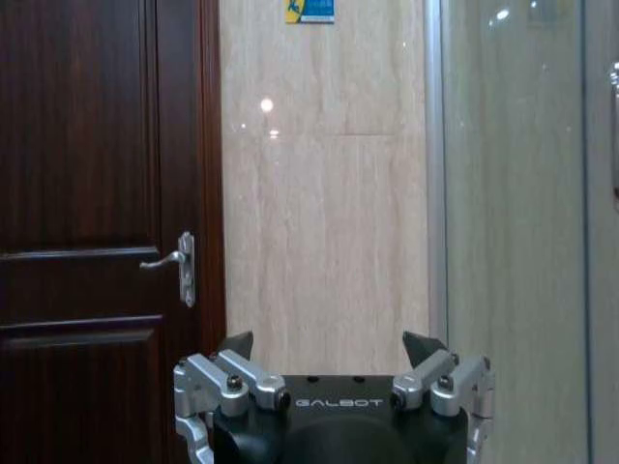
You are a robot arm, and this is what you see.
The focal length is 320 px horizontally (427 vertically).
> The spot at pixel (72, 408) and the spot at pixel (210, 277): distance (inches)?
19.4
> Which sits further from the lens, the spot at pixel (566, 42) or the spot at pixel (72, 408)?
spot at pixel (72, 408)
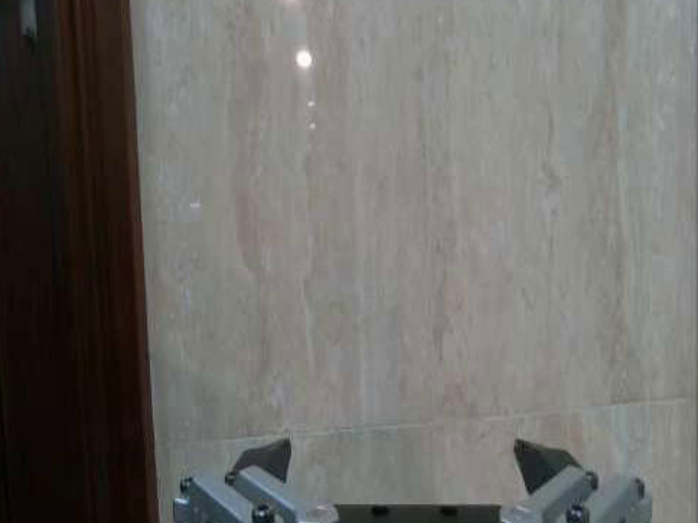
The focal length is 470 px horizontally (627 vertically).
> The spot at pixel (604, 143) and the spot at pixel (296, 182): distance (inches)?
11.5
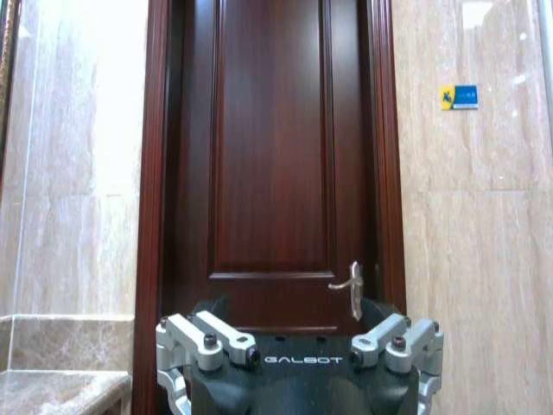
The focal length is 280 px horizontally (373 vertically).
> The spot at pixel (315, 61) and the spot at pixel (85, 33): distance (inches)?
33.3
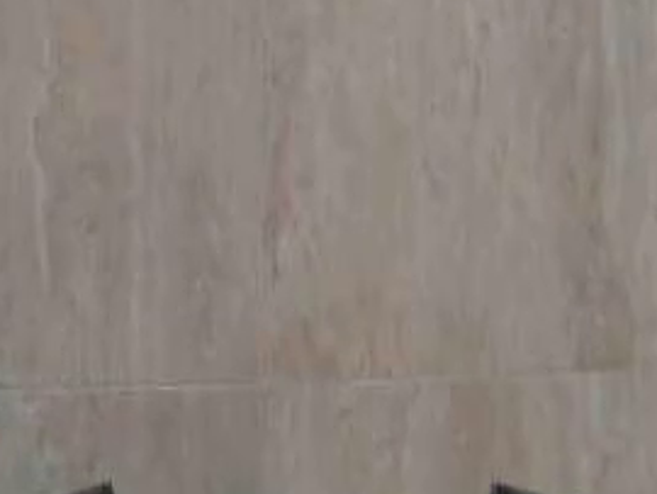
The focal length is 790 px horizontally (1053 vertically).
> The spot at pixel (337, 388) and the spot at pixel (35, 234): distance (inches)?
6.6
